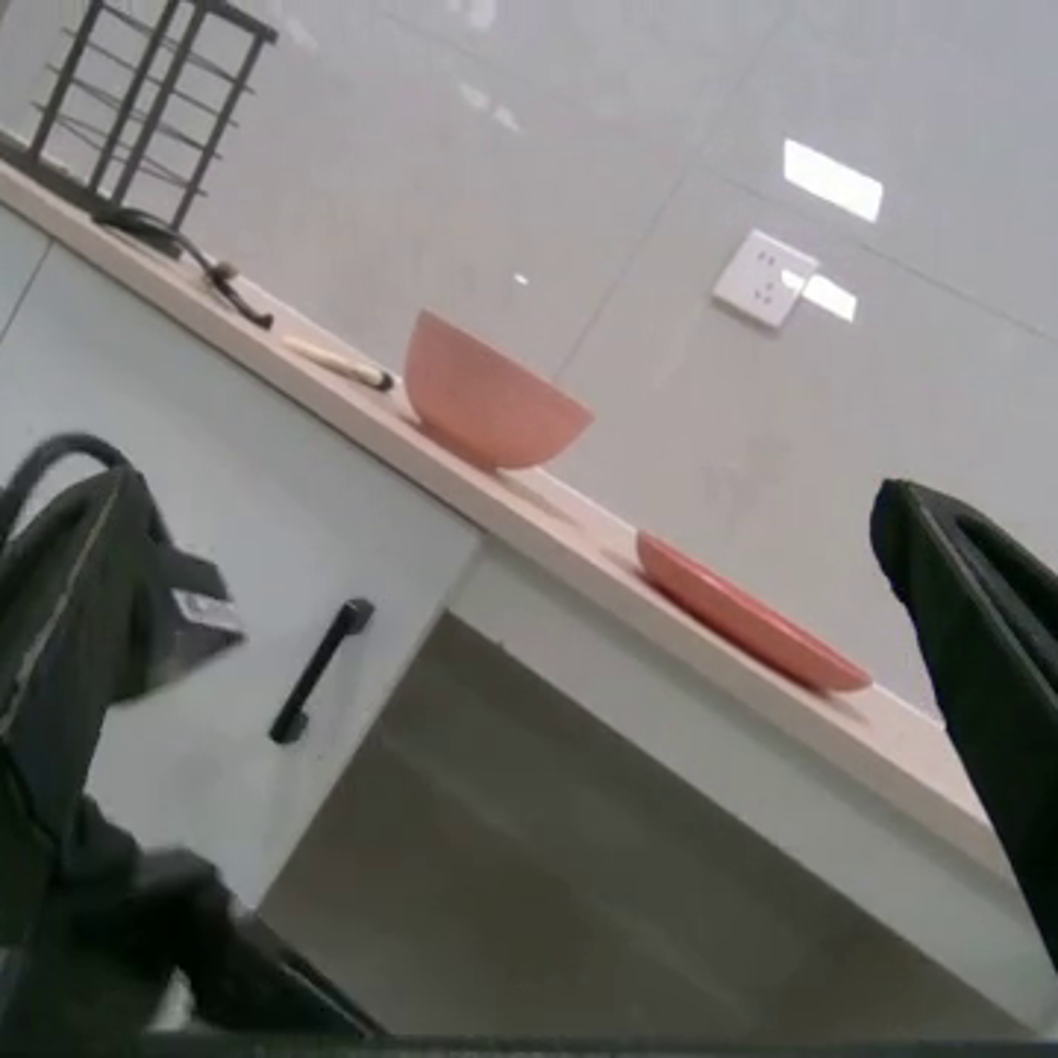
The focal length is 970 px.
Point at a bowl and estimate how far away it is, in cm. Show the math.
Position in the image: (495, 395)
Edge pixels: (405, 360), (559, 452)
Size in pixels = √((559 - 405)² + (452 - 360)²) = 179 px
True size ≈ 12.3 cm
Distance from the camera = focal length × true size / size in pixels = 970 × 12.3 / 179 = 66.7 cm
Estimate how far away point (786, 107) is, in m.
1.06
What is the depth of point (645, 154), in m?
1.12
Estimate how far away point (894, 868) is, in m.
0.48
